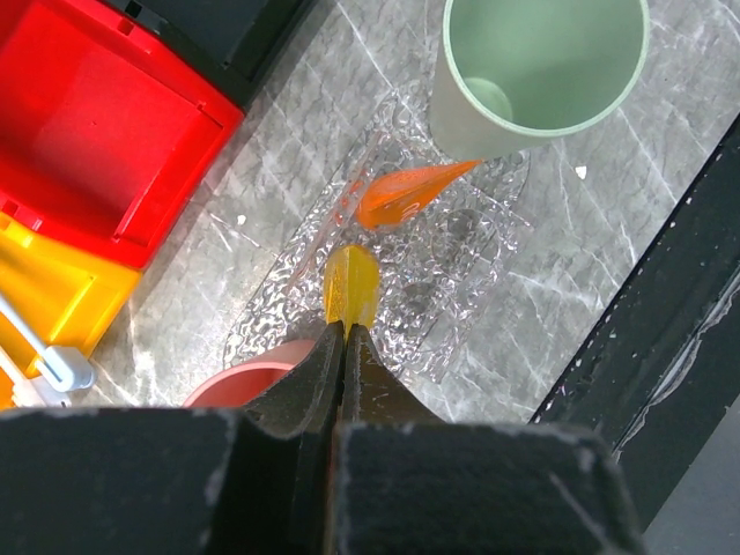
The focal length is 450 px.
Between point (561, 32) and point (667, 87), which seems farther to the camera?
point (667, 87)

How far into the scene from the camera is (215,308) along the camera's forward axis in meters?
0.320

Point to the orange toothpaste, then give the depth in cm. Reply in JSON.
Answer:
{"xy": [405, 193], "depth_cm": 18.4}

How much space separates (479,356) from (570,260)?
0.096 meters

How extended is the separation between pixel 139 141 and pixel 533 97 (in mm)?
264

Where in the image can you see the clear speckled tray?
(463, 278)

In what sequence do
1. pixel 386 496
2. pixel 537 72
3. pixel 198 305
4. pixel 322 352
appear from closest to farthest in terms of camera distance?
pixel 386 496 → pixel 322 352 → pixel 537 72 → pixel 198 305

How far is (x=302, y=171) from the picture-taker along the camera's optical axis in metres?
0.316

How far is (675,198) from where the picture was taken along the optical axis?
32.6cm

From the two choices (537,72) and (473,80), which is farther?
(473,80)

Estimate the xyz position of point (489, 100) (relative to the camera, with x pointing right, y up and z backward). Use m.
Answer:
(0.084, 0.125, -0.311)

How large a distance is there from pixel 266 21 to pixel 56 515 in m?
0.299

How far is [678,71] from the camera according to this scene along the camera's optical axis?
0.321m

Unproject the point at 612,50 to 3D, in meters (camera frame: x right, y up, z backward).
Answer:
(0.112, 0.106, -0.205)

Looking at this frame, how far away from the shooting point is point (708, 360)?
329mm

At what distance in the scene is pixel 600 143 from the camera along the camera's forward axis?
322 mm

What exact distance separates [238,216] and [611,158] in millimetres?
269

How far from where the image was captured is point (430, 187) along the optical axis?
0.609ft

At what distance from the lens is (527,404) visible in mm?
332

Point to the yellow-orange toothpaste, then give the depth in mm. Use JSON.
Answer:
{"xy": [350, 287], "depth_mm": 149}
